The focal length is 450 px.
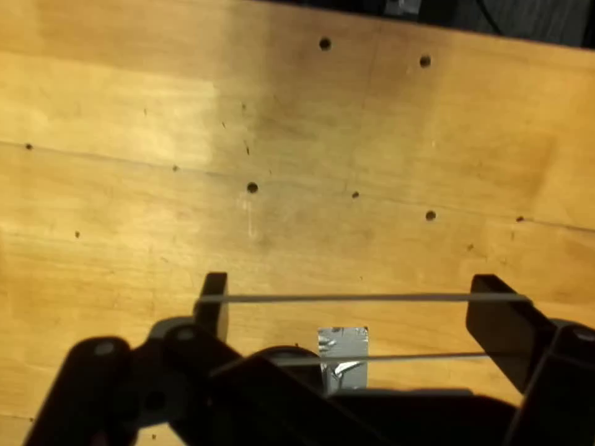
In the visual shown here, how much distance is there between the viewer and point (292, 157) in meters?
0.38

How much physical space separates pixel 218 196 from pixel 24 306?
233 mm

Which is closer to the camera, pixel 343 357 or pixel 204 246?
pixel 204 246

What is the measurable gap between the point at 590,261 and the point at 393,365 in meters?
0.20

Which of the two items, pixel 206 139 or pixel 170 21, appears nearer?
pixel 170 21

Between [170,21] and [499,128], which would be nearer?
[170,21]

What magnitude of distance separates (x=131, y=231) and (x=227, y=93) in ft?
0.51

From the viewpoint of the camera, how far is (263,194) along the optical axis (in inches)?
15.41

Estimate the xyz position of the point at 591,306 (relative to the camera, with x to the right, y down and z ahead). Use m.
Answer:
(0.271, 0.078, 0.442)

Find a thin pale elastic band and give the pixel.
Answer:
(349, 297)

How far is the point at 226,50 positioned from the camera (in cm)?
34.2

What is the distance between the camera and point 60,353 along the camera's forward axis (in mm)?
456

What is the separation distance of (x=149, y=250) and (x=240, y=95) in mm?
169

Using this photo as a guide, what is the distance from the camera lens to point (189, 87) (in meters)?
0.35

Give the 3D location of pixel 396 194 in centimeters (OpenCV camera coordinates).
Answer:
(8.4, -2.5, 39.5)

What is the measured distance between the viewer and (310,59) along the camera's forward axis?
1.143ft

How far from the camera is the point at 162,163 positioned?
1.238ft

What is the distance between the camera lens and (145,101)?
356mm
